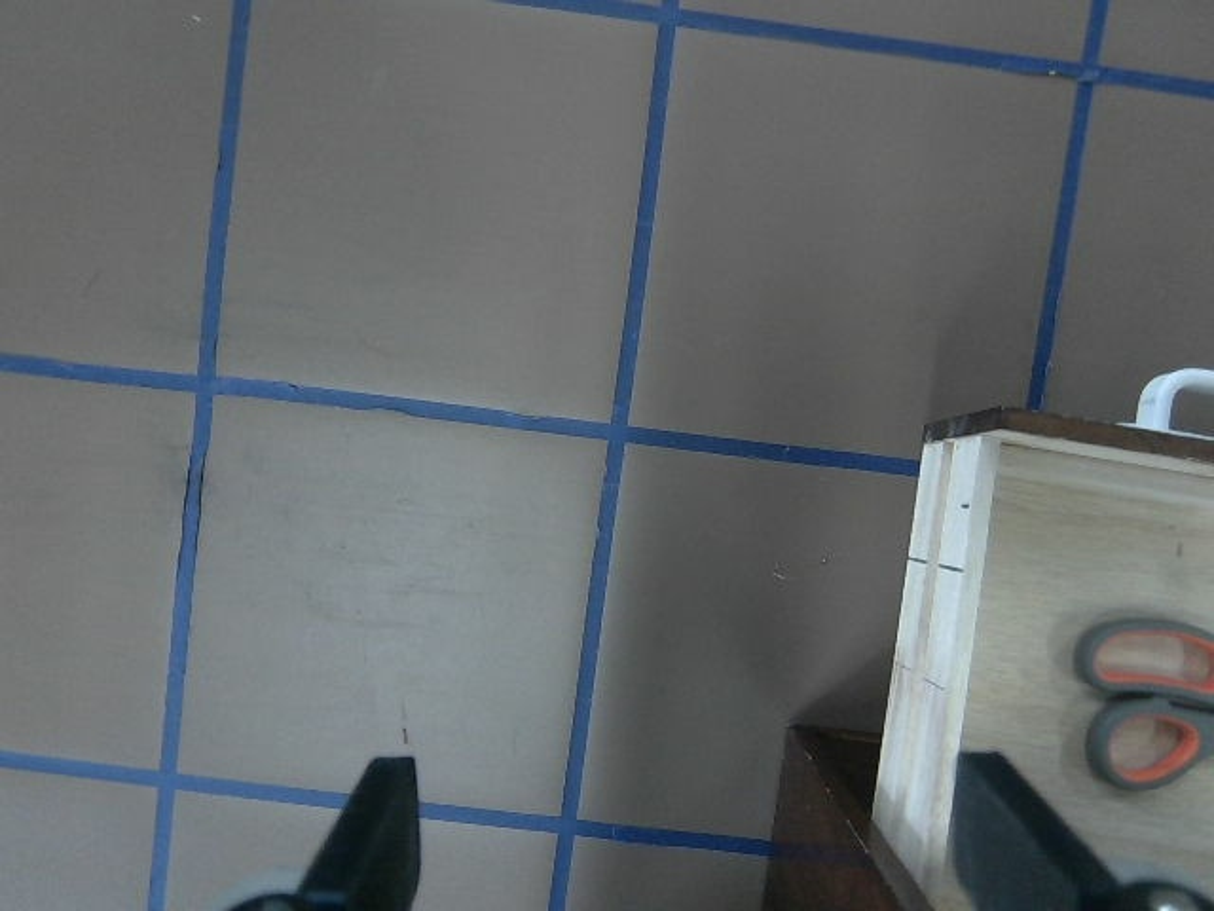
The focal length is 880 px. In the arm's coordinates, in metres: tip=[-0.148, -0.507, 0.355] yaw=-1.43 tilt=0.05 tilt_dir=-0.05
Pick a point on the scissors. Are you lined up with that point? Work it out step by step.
Scissors: pixel (1152, 731)
Where the gripper would land: (628, 521)
Gap right in the image ≈ 0.239 m
Gap up in the image ≈ -0.084 m
Image right, in the arm's axes = (cos(yaw), sin(yaw)) = (cos(-1.43), sin(-1.43)) = (0.140, -0.990)
Image up, in the arm's axes = (-sin(yaw), cos(yaw)) = (0.990, 0.140)
Move = gap right × image right + gap up × image up = 0.239 × (0.140, -0.990) + (-0.084) × (0.990, 0.140) = (-0.050, -0.248) m
Target = tip + move = (-0.148, -0.507) + (-0.050, -0.248) = (-0.198, -0.755) m
Length of the move = √((-0.050)² + (-0.248)²) = 0.253 m
Lined up (within 0.02 m)? 0.253 ≥ 0.02, so no
